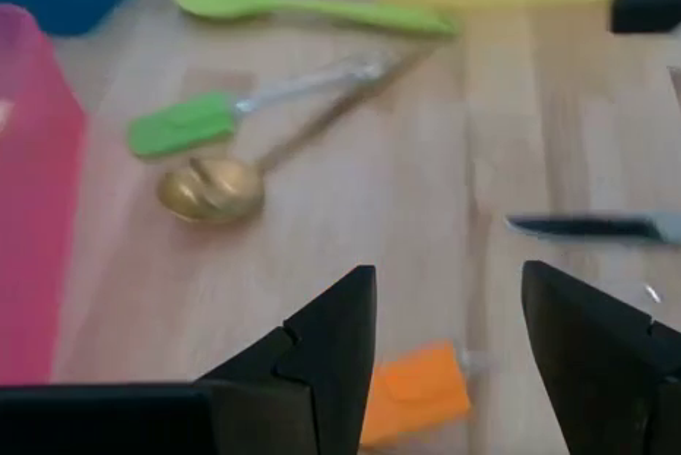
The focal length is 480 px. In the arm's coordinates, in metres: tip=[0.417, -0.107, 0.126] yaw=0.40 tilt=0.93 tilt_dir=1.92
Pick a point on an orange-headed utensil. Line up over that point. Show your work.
Orange-headed utensil: pixel (420, 385)
Spot straight below the gripper: (405, 390)
Offset right in the picture ≈ 0.007 m
Offset up in the picture ≈ 0.003 m
Picture right, in the arm's axes = (cos(yaw), sin(yaw)) = (cos(0.40), sin(0.40)) = (0.921, 0.389)
Picture up, in the arm's axes = (-sin(yaw), cos(yaw)) = (-0.389, 0.921)
Move = offset right * picture right + offset up * picture up = 0.007 * (0.921, 0.389) + 0.003 * (-0.389, 0.921) = (0.005, 0.005) m
Target = tip + move = (0.417, -0.107) + (0.005, 0.005) = (0.422, -0.102) m
Distance to move = sqrt(0.005^2 + 0.005^2) = 0.007 m
Lined up already (within 0.02 m)? 0.007 < 0.02, so yes
